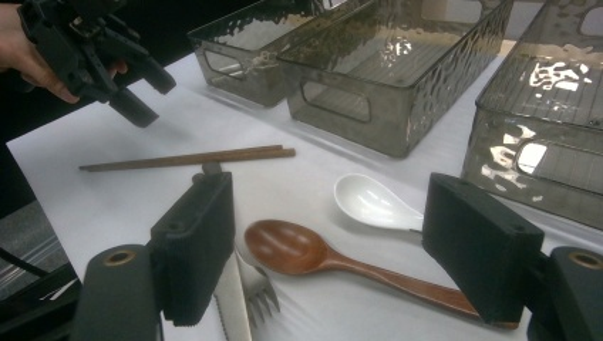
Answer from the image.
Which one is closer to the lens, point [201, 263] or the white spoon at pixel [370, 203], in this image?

Looks like point [201, 263].

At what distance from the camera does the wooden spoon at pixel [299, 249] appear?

The wooden spoon at pixel [299, 249] sits about 22.0 centimeters away.

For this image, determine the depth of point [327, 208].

Around 26.6 centimeters.

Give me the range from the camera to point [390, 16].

Around 45.6 centimeters.

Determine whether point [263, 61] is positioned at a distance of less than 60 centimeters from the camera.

Yes.

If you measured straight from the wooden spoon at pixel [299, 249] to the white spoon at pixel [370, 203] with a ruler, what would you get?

Just about 6.9 centimeters.

